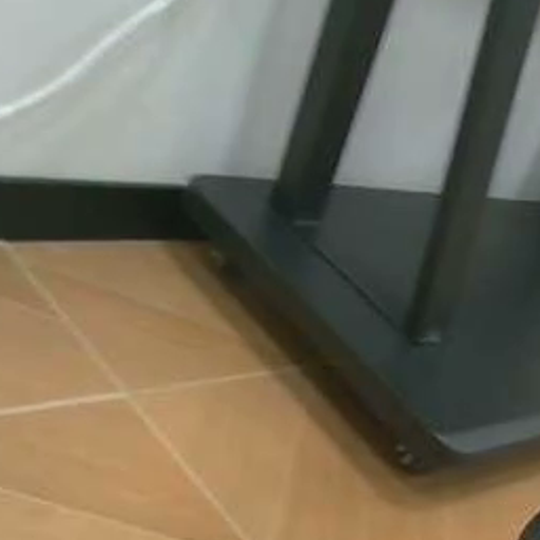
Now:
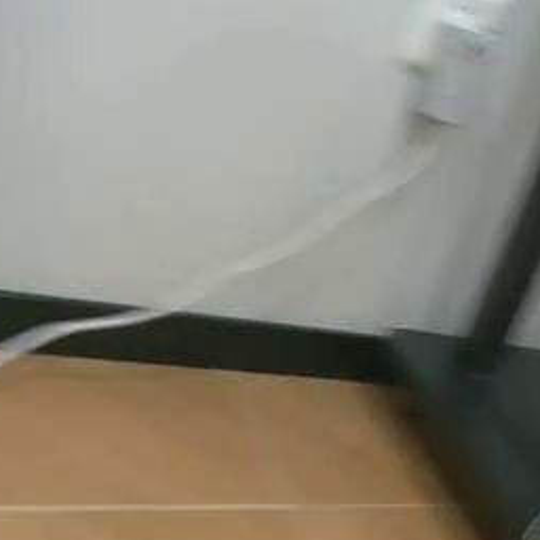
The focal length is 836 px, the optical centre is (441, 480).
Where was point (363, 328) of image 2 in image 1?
[156, 176]
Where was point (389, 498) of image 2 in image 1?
[227, 371]
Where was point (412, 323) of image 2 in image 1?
[211, 167]
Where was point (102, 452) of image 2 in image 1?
out of view
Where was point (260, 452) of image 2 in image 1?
[68, 336]
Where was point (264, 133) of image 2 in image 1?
out of view
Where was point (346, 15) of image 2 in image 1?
out of view
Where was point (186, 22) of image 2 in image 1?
out of view
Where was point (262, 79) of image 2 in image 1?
out of view
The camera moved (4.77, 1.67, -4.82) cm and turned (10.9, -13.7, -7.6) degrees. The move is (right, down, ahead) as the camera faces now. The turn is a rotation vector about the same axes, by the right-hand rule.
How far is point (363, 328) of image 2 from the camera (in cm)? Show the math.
Match in image 1: (156, 176)
Lens distortion: small
With the camera's turn undone = (156, 176) rotated by (-10.9, 13.7, 7.6) degrees = (403, 337)
Disparity in x = 403 − 363 = 40 px
Pixels from centre = 403 − 441 = -38 px
Depth = (focal length × move right − pixels from centre × move ahead) ÷ disparity = (836 × 4.77 − (-38) × (-4.82)) ÷ 40 = (3987.72 − 183.16) ÷ 40 = 3804.56 ÷ 40 = 95.1 cm
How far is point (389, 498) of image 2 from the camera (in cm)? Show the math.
Match in image 1: (227, 371)
Lens distortion: small
With the camera's turn undone = (227, 371) rotated by (-10.9, 13.7, 7.6) degrees = (437, 519)
Disparity in x = 437 − 389 = 48 px
Pixels from centre = 437 − 441 = -4 px
Depth = (focal length × move right − pixels from centre × move ahead) ÷ disparity = (836 × 4.77 − (-4) × (-4.82)) ÷ 48 = (3987.72 − 19.28) ÷ 48 = 3968.44 ÷ 48 = 82.7 cm
